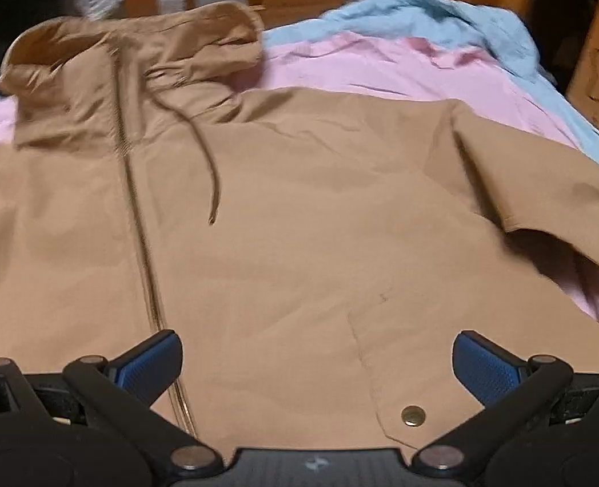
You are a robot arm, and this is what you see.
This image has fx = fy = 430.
### distance from camera to pixel (411, 433)? [mm]
Around 215 mm

### In this picture, how far from the camera is pixel (509, 245)? [mm]
Around 304 mm

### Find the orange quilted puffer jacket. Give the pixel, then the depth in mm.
I can't see the orange quilted puffer jacket here.

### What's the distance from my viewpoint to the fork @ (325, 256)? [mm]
There isn't a fork in this view.

### What's the depth to the tan hooded jacket @ (291, 201)? [mm]
Around 316 mm

